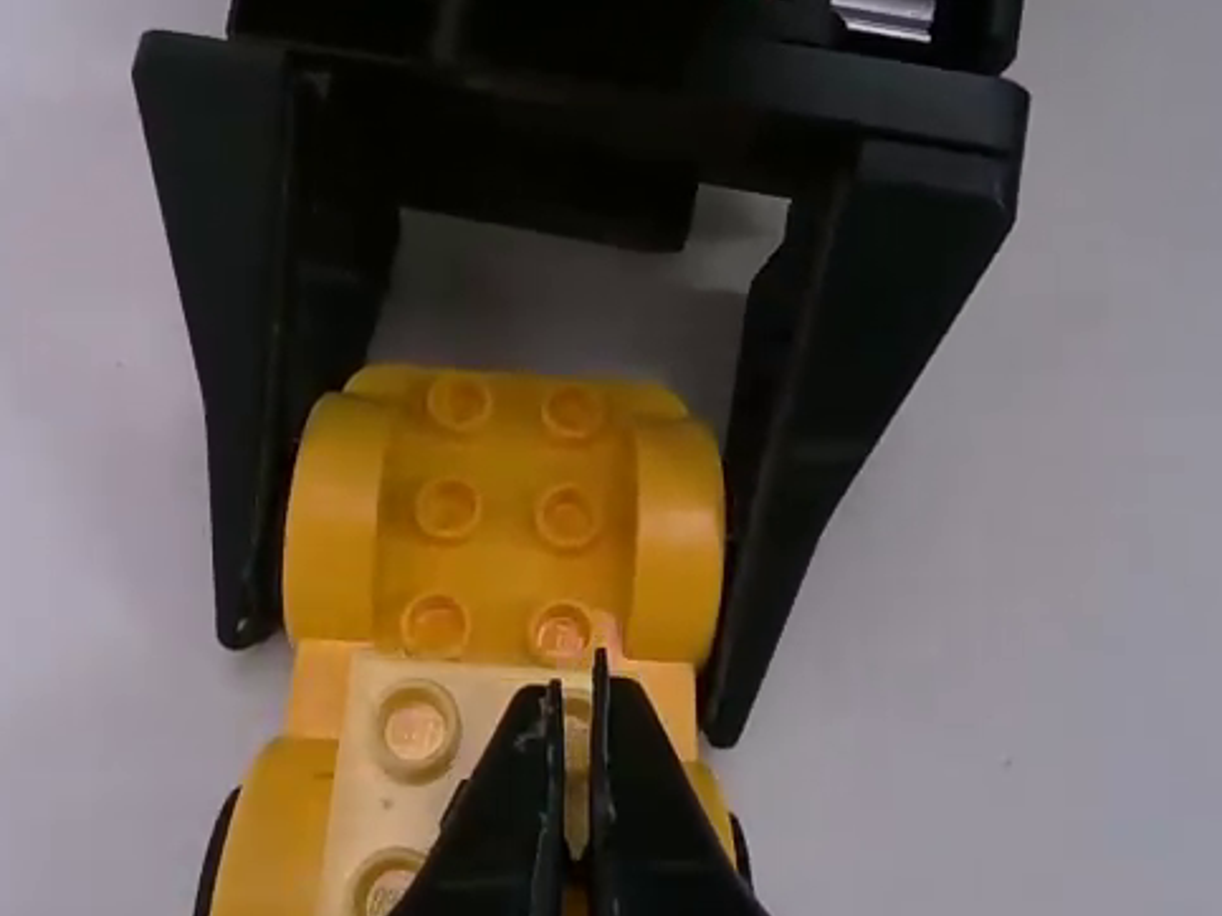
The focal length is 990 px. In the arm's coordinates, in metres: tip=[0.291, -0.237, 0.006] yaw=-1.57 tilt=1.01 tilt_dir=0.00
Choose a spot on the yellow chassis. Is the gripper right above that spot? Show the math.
Yellow chassis: at (507, 565)
Spot straight below the gripper: (559, 813)
Gap right in the picture ≈ -0.007 m
Gap up in the picture ≈ 0.026 m
Picture right, in the arm's axes = (cos(yaw), sin(yaw)) = (cos(-1.57), sin(-1.57)) = (0.001, -1.000)
Picture up, in the arm's axes = (-sin(yaw), cos(yaw)) = (1.000, 0.001)
Move = gap right * picture right + gap up * picture up = -0.007 * (0.001, -1.000) + 0.026 * (1.000, 0.001) = (0.026, 0.007) m
Goal = tip + move = (0.291, -0.237) + (0.026, 0.007) = (0.317, -0.230) m
Length of the move = sqrt(0.026^2 + 0.007^2) = 0.027 m
Lined up (within 0.02 m)? 0.027 >= 0.02, so no
